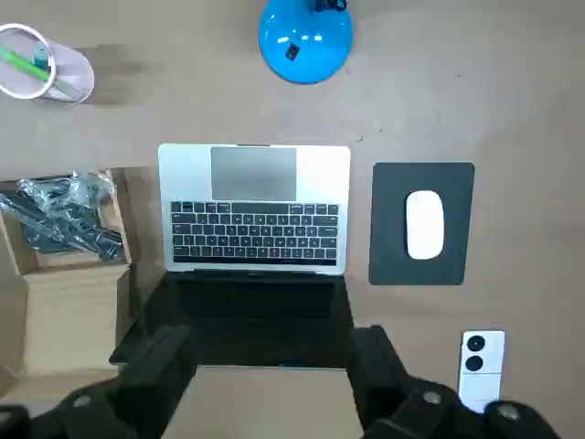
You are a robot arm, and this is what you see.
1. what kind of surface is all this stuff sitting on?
It's a flat, plain greyish-beige surface.
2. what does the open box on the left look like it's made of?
It looks like it's made of brown cardboard.
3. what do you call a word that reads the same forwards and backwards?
It's called a palindrome.
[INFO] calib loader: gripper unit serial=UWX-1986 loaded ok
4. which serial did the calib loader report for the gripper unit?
UWX-1986
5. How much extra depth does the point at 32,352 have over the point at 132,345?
11.1 cm
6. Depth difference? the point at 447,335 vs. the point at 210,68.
8.5 cm
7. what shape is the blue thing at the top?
It's round, like a disc or shallow dome.
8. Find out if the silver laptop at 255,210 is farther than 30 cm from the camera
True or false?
True
